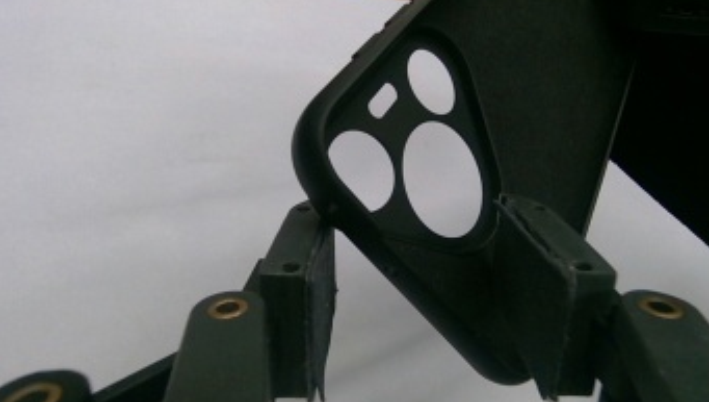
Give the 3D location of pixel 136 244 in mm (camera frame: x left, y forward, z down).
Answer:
(86, 181, 17)

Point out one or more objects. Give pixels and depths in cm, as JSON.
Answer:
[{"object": "case", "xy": [543, 90], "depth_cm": 14.3}]

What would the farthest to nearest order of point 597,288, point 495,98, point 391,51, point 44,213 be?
1. point 44,213
2. point 495,98
3. point 391,51
4. point 597,288

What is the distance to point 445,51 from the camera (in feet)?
0.396

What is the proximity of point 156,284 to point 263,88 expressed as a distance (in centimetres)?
15.4

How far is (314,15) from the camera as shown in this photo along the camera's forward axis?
387 mm

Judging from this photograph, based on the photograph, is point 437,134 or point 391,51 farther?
point 437,134

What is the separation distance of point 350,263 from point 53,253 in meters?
0.118

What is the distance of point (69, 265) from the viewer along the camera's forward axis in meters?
0.166

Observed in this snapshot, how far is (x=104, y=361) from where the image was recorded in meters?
0.149

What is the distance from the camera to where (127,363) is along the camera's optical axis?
0.150 metres

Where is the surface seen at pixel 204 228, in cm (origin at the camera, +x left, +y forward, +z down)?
(6.5, 19.9, 1.2)

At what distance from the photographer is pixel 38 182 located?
185 mm

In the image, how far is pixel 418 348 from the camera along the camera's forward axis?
0.196 metres

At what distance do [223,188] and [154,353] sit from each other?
0.085 m

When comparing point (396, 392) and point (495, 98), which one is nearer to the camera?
point (495, 98)

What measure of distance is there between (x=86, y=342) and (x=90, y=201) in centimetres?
6.3

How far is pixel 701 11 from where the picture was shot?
0.530ft
